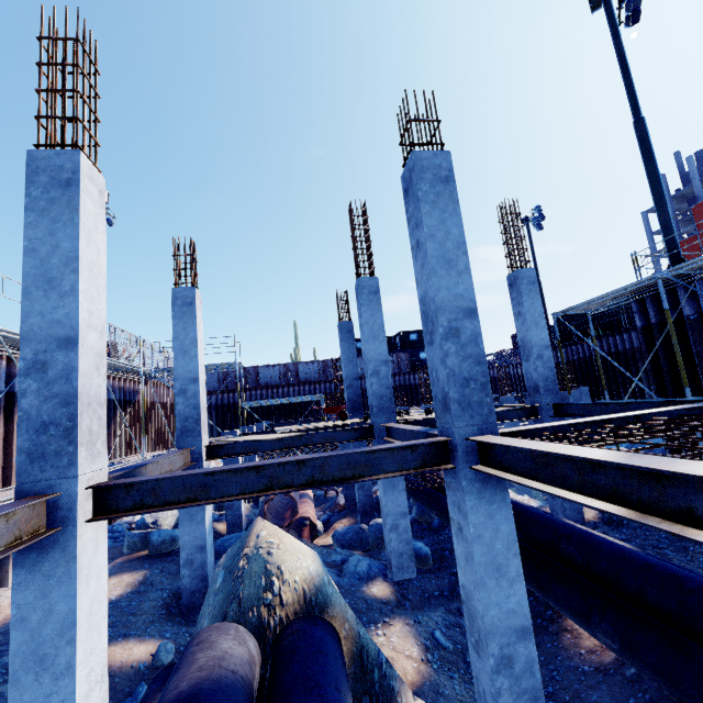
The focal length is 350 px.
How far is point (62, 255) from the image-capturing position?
4.21 m

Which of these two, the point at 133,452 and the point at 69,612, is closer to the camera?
the point at 69,612

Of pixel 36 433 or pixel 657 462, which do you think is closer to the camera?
pixel 657 462

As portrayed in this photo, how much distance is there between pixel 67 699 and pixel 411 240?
674 centimetres

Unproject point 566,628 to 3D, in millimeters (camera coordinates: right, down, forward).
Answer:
(4479, 5785, 7332)

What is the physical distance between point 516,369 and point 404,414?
3540cm

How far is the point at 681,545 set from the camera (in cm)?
816

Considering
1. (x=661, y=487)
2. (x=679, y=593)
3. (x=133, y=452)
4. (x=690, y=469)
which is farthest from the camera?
(x=133, y=452)

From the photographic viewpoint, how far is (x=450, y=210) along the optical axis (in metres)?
5.08

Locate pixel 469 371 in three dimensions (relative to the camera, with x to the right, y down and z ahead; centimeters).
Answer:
(158, 27, 470)

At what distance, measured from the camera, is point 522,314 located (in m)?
10.8

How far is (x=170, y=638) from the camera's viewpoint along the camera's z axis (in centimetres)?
699

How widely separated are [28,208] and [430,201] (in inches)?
202

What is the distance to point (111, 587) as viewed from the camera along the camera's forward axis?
9.39 meters

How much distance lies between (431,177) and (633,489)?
4481mm

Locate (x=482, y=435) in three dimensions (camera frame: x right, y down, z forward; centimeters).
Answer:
(171, 110, 458)

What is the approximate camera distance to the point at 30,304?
4.07m

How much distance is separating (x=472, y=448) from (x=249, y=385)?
33085 mm

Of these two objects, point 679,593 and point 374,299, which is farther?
point 374,299

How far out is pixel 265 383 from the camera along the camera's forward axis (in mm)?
35594

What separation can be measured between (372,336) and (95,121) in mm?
7023

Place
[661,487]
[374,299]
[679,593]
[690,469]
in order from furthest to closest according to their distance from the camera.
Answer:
1. [374,299]
2. [679,593]
3. [661,487]
4. [690,469]

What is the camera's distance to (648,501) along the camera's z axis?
2322 mm
